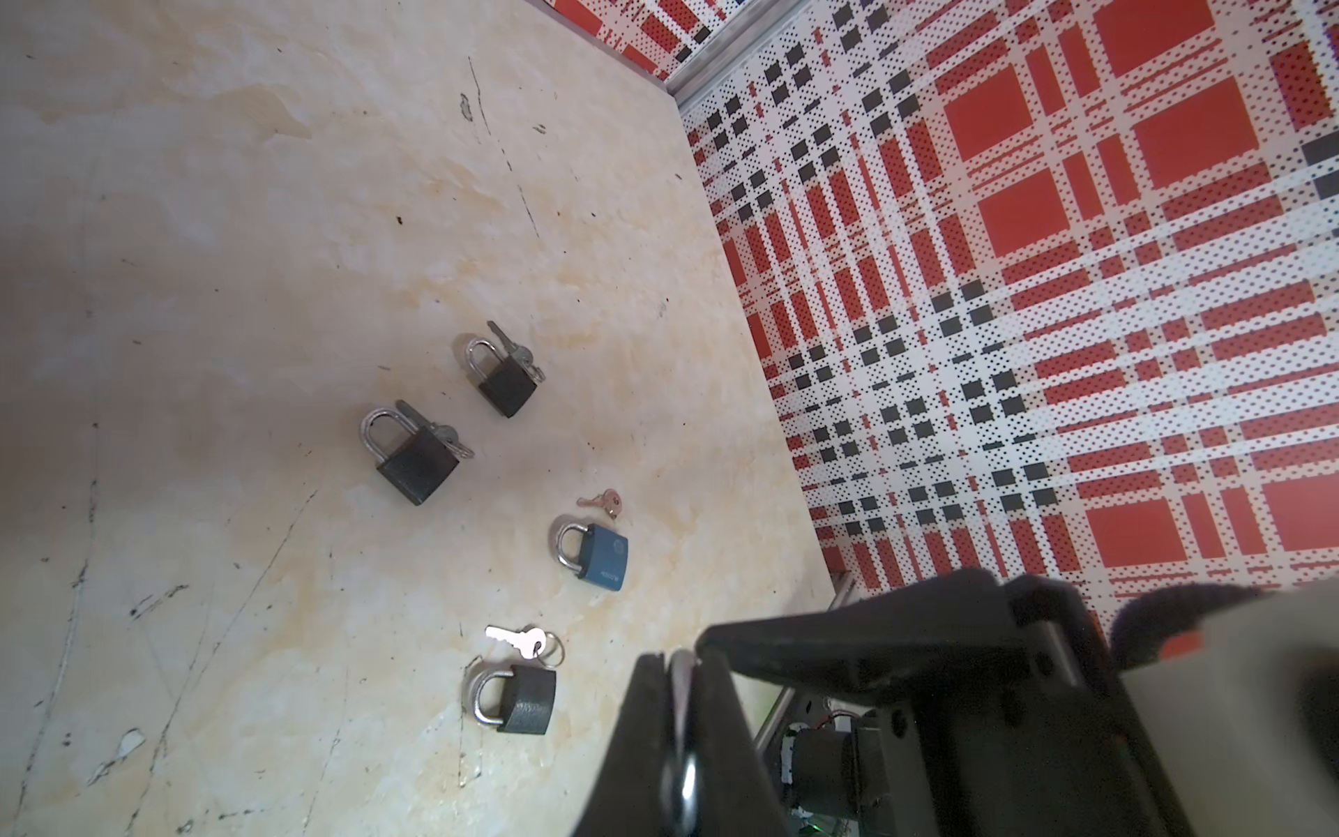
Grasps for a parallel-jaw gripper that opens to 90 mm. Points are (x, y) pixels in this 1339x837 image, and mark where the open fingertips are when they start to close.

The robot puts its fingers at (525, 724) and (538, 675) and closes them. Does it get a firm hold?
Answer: No

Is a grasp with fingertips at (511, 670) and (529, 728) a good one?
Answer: No

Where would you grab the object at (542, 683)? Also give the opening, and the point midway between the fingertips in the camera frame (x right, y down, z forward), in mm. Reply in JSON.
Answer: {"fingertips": [[496, 760], [522, 643]], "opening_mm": 55, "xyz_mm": [-98, 153, 271]}

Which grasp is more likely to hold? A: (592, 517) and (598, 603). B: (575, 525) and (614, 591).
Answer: A

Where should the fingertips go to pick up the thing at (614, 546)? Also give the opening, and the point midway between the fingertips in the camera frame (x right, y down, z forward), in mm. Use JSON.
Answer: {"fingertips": [[578, 598], [595, 513]], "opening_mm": 58, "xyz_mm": [-66, 95, 340]}

